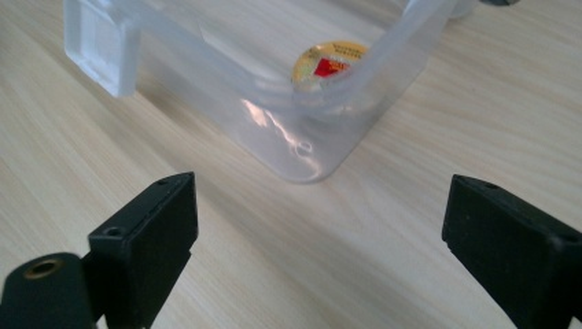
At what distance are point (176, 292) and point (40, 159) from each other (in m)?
0.16

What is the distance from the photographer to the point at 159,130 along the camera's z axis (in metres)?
0.24

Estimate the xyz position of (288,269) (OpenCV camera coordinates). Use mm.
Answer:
(-1, 66, 186)

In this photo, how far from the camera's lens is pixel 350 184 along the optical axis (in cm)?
20.9

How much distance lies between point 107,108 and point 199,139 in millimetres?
90

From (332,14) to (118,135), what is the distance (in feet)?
0.73

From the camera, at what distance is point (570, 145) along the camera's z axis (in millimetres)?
214

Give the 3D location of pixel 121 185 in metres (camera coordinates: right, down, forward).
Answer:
(-0.124, 0.016, 0.218)

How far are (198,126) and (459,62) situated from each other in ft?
0.74

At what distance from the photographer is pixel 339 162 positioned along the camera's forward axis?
0.709 feet

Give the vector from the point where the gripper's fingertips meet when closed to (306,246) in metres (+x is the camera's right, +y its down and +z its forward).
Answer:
(0.002, 0.046, 0.079)

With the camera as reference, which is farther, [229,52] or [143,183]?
[229,52]

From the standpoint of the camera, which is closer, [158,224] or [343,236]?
[158,224]

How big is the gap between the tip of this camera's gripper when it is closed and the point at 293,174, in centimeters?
10.2

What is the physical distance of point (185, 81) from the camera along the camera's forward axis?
0.849 feet

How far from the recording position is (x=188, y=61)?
0.886 feet

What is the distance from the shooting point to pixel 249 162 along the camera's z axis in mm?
221

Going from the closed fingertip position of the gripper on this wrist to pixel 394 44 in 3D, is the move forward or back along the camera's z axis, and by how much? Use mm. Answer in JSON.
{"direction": "forward", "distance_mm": 22}

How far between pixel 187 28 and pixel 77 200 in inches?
7.26

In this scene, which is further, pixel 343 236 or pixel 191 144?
pixel 191 144

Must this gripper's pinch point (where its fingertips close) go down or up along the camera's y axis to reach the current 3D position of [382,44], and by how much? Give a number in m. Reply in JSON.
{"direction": "up", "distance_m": 0.060}

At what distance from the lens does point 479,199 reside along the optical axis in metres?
0.08

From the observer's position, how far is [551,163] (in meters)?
0.21

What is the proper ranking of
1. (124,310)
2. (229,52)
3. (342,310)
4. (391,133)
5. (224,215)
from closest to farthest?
(124,310) → (342,310) → (224,215) → (391,133) → (229,52)

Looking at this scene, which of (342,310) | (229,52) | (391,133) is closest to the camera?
(342,310)

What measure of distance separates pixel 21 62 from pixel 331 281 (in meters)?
0.34

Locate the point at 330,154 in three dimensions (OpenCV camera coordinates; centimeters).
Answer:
(2.9, -0.7, 22.0)
